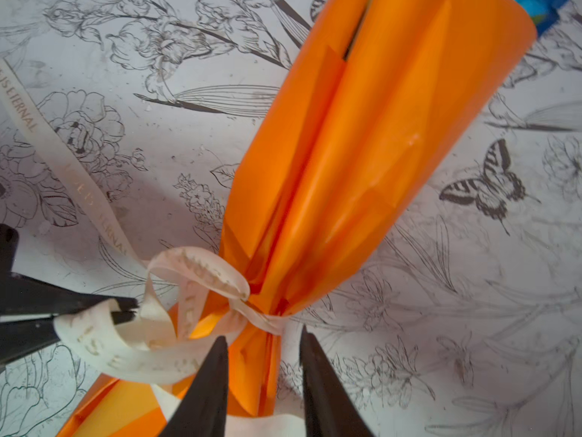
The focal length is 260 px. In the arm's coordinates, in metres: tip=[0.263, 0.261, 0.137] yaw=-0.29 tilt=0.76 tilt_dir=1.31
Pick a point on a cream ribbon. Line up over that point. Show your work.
Cream ribbon: at (93, 328)
Spot straight below the gripper: (263, 325)
Gap right in the image: about -0.068 m
Gap up in the image: about 0.006 m
Image right, in the arm's axes = (cos(yaw), sin(yaw)) = (cos(-0.29), sin(-0.29)) = (0.958, -0.286)
Image up, in the arm's axes = (-sin(yaw), cos(yaw)) = (0.286, 0.958)
Move = gap right * image right + gap up * image up = -0.068 * (0.958, -0.286) + 0.006 * (0.286, 0.958) = (-0.063, 0.025) m
New position = tip + move = (0.263, 0.261) + (-0.063, 0.025) = (0.200, 0.286) m
Distance to move = sqrt((-0.063)^2 + 0.025^2) = 0.068 m
Already lined up (within 0.02 m)? 0.068 >= 0.02, so no
